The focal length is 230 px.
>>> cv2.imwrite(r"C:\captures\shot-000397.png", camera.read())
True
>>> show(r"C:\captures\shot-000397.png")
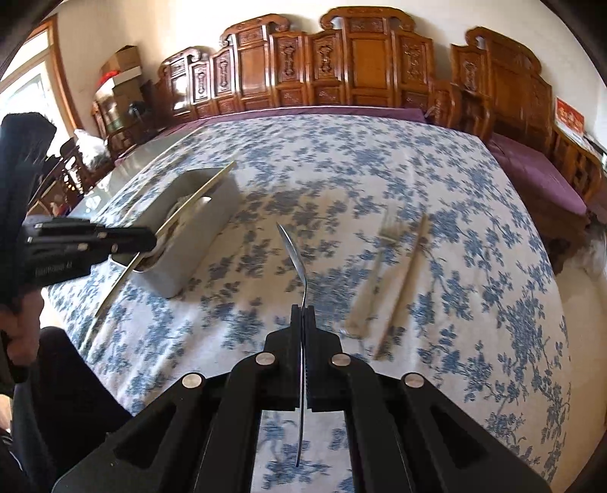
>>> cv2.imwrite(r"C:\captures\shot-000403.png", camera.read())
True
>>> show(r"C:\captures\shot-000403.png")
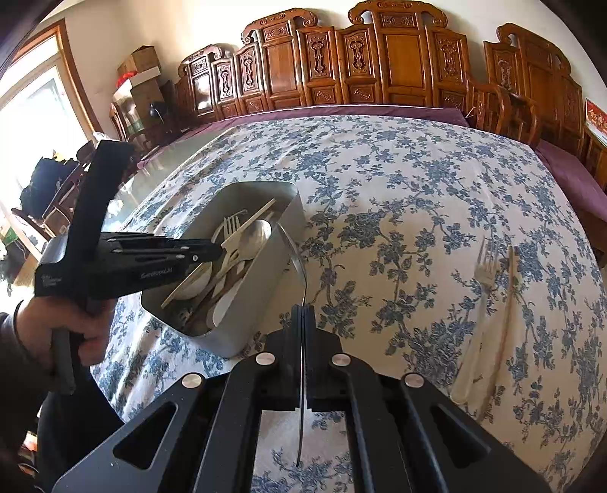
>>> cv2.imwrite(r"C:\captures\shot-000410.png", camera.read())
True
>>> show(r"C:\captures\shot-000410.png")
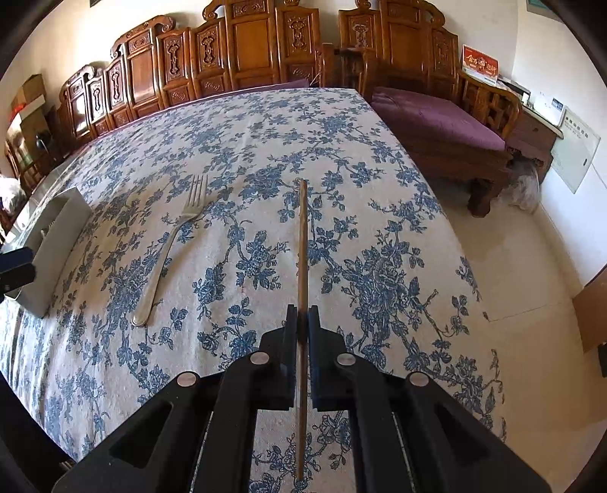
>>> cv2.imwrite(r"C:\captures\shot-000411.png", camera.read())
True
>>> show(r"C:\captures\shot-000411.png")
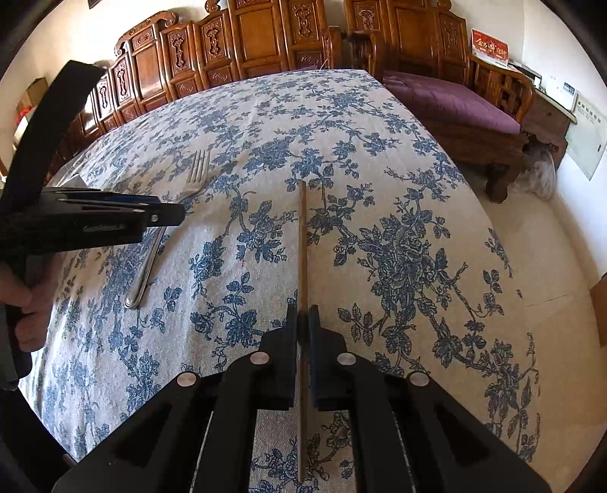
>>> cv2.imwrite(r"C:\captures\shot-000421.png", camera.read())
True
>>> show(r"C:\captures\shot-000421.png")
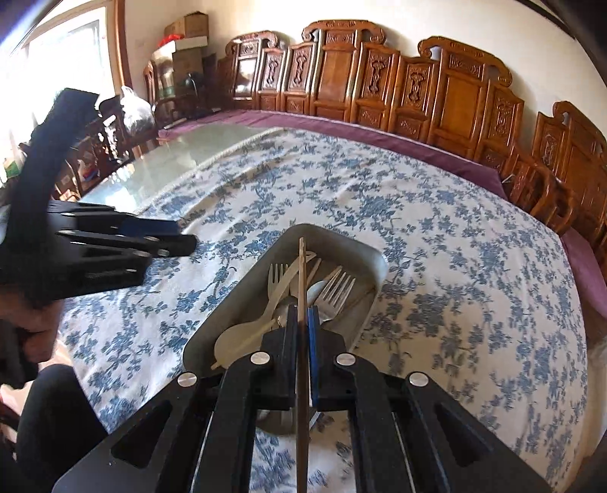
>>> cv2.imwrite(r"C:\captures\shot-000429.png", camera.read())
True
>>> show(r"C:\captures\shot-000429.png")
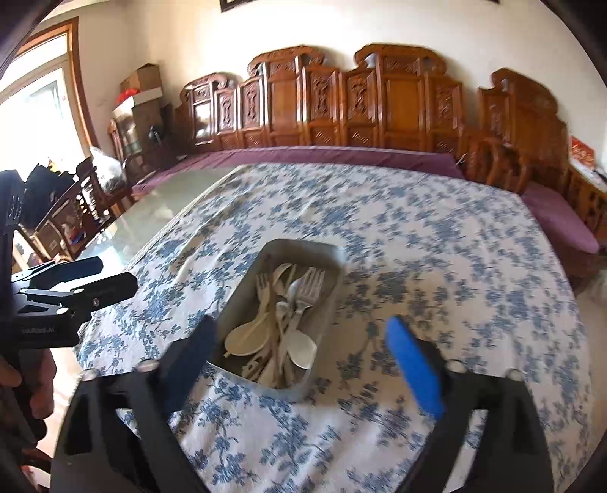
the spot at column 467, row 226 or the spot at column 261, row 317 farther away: spot at column 467, row 226
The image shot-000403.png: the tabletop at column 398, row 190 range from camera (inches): 12
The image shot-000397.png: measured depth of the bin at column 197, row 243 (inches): 11
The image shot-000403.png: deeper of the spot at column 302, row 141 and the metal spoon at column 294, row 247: spot at column 302, row 141
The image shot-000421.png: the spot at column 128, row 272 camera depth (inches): 4
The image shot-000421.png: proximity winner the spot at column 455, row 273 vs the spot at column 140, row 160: spot at column 455, row 273
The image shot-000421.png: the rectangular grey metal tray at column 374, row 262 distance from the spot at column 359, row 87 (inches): 48
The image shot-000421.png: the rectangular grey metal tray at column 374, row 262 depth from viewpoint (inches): 10
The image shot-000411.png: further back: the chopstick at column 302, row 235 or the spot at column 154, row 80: spot at column 154, row 80
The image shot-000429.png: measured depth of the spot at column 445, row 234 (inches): 16
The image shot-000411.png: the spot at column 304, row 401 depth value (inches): 4
